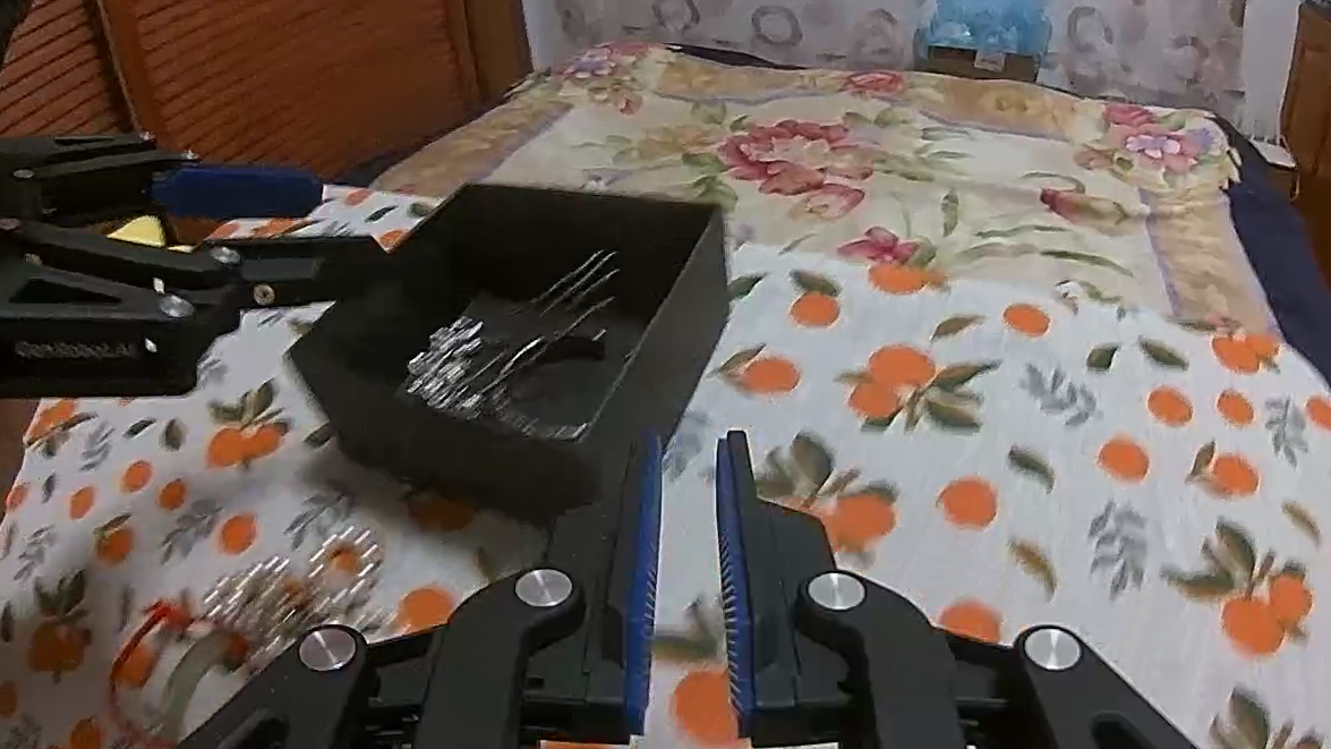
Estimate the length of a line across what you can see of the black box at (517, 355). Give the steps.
True span ≈ 15.5 cm
Edges: (392, 474), (682, 202)
Span in pixels = √((682 − 392)² + (474 − 202)²) = 398 px
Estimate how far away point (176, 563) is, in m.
0.211
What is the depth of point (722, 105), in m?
1.307
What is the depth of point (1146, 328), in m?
0.266
